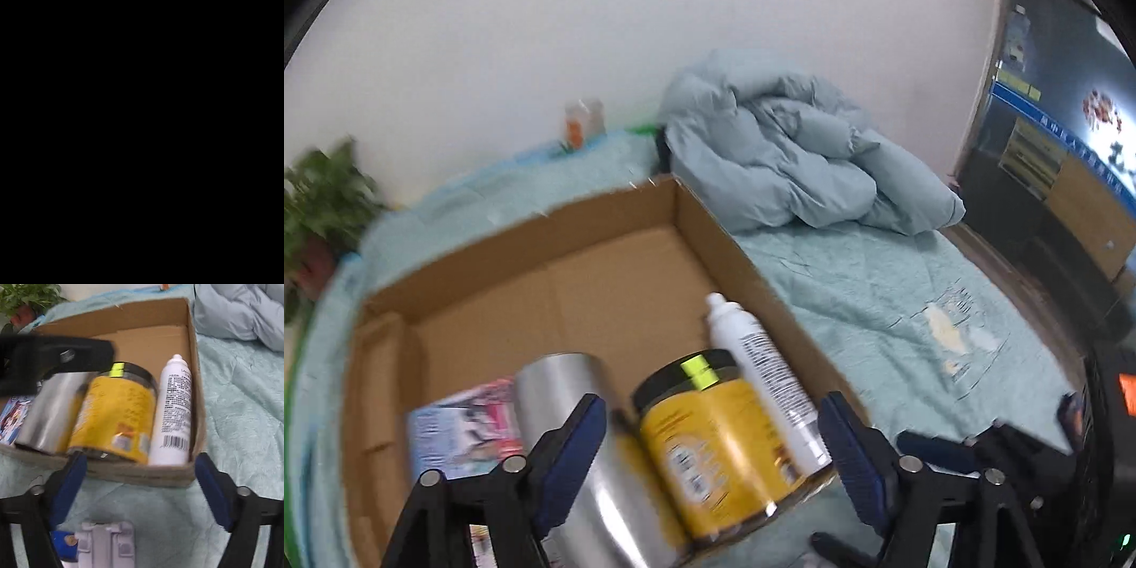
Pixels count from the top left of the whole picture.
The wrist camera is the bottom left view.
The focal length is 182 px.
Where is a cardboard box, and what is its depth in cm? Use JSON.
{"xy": [138, 471], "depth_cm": 14.7}
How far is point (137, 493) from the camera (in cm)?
19.0
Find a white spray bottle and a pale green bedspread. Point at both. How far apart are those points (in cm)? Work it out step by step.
White spray bottle: pixel (175, 409), depth ≈ 19.4 cm
Pale green bedspread: pixel (257, 422), depth ≈ 20.1 cm
Gap in the image plane ≈ 11.6 cm
Depth gap = 20.1 - 19.4 = 0.7 cm
Total distance = sqrt(gap in the image plane^2 + depth gap^2) = sqrt(11.6^2 + 0.7^2) = 11.6 cm
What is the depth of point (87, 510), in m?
0.186
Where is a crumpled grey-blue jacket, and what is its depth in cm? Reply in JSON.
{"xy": [270, 309], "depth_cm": 23.7}
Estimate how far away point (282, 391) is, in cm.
22.1
